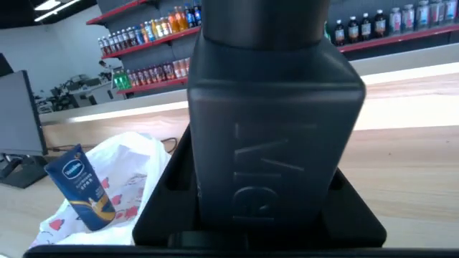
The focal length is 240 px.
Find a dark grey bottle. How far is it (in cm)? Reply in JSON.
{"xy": [276, 87], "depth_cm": 4.8}
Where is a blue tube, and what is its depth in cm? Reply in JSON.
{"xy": [70, 172], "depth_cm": 43.6}
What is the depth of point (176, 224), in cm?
6.8
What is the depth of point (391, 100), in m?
0.474
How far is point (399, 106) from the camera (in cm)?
47.5
